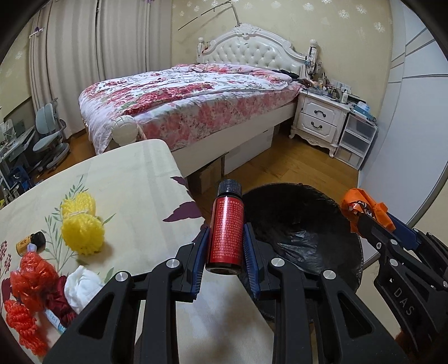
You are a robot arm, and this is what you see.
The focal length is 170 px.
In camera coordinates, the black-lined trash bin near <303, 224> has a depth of 14.6 inches.
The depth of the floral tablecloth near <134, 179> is 9.5 inches.
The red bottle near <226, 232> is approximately 0.8 inches in width.
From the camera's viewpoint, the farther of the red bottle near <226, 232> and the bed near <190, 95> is the bed.
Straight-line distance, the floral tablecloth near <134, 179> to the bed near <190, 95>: 23.1 inches.
